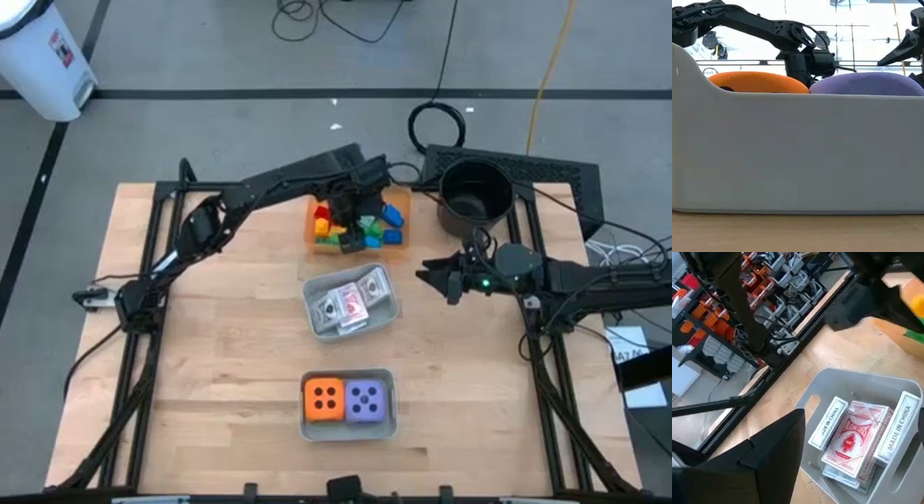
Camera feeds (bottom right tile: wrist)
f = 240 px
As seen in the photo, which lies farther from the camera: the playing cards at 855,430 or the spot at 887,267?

playing cards at 855,430

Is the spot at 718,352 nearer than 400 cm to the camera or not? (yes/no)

Yes.

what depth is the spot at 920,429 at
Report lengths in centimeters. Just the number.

10

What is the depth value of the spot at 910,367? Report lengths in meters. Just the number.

0.34

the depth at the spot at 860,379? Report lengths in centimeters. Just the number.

30

